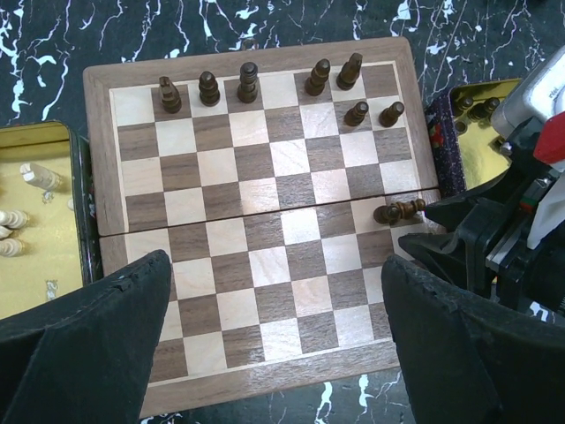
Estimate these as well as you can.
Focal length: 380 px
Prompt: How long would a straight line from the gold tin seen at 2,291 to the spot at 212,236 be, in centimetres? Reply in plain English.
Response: Measured point to point, the gold tin seen at 2,291 and the spot at 212,236 are 17.9cm apart.

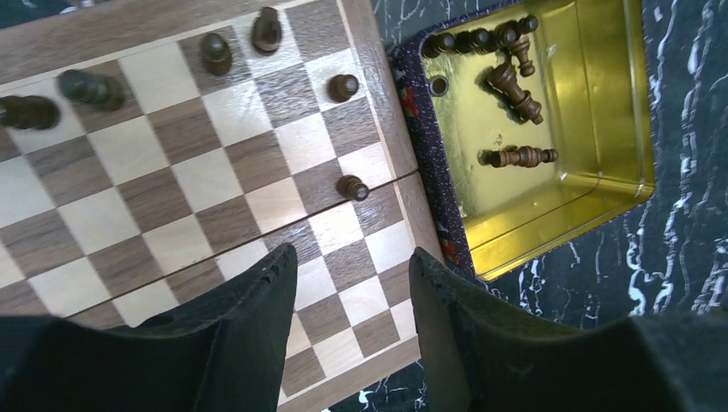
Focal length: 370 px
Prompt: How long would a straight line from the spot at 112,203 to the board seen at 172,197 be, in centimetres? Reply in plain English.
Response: Measured point to point, the spot at 112,203 and the board seen at 172,197 are 3.0cm apart.

